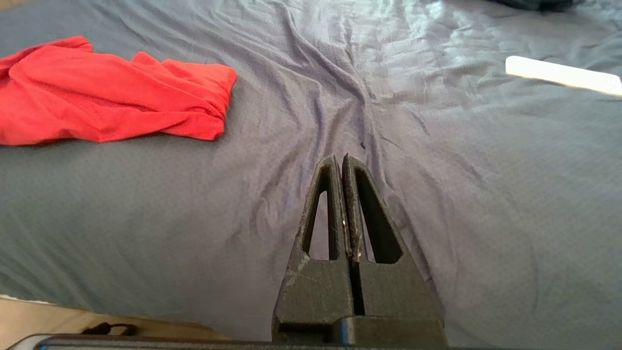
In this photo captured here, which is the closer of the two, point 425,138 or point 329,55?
point 425,138

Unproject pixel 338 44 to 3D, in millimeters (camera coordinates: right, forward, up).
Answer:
(48, 545, 227)

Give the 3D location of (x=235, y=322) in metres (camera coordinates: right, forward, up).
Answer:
(-0.066, 0.271, -0.127)

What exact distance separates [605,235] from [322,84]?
1.140 ft

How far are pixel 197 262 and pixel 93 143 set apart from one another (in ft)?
0.652

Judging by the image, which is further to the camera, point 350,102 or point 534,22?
point 534,22

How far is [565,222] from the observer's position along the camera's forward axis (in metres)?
0.289

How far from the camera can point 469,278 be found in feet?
0.835

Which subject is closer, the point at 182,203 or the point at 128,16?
the point at 182,203

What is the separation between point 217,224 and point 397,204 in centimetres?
17.5

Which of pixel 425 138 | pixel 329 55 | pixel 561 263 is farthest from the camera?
pixel 329 55

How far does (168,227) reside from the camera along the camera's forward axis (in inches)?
12.36

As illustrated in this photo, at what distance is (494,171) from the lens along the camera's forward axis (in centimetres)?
33.3

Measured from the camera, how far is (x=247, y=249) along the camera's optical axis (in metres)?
0.292

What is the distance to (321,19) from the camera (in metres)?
0.639

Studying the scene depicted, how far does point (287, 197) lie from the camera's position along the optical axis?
0.313 meters

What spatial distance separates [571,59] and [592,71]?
62 millimetres

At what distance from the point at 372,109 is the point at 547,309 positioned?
0.270 metres

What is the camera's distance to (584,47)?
0.610m

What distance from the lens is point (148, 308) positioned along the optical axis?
0.996ft

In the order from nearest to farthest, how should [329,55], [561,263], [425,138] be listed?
[561,263]
[425,138]
[329,55]

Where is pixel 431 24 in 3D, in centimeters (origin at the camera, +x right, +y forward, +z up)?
(24.8, 64.7, 31.4)

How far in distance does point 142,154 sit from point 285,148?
160 mm
